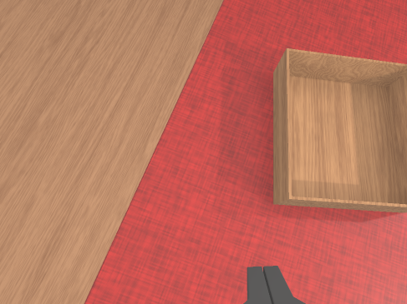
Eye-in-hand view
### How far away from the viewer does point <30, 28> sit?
1533mm

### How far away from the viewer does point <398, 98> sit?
400mm

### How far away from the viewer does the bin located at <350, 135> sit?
396mm

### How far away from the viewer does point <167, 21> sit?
1616mm

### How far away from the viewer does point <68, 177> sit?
1288mm

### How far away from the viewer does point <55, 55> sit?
1493mm

